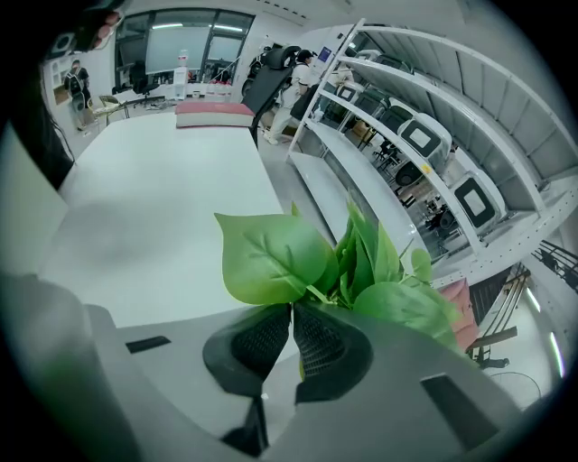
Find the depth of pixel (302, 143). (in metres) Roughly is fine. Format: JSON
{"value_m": 2.19}
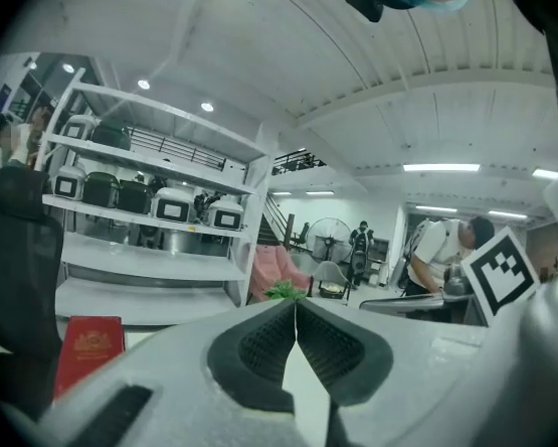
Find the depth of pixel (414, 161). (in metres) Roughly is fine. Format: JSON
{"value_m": 2.18}
